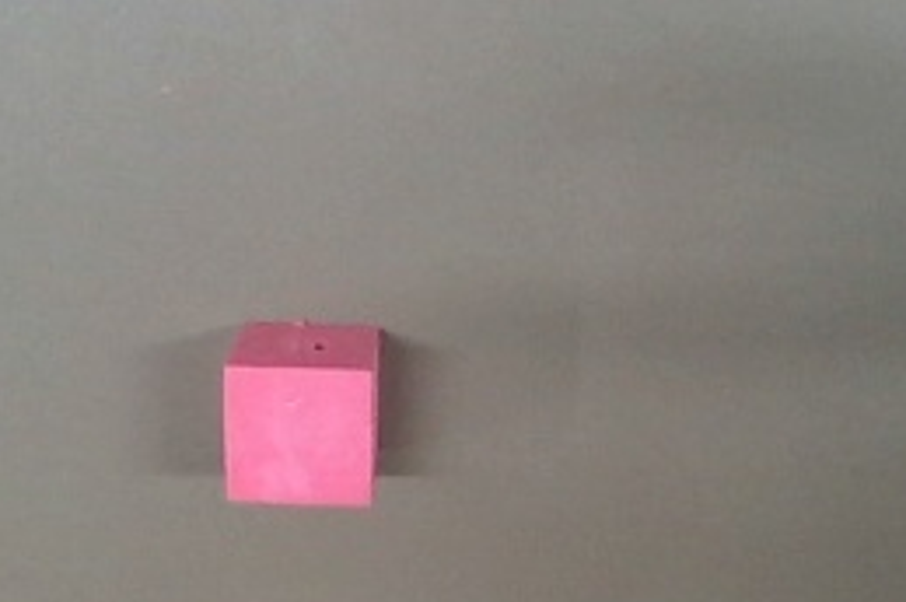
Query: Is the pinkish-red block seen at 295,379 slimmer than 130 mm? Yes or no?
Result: Yes
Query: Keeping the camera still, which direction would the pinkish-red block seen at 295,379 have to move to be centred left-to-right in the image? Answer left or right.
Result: Right
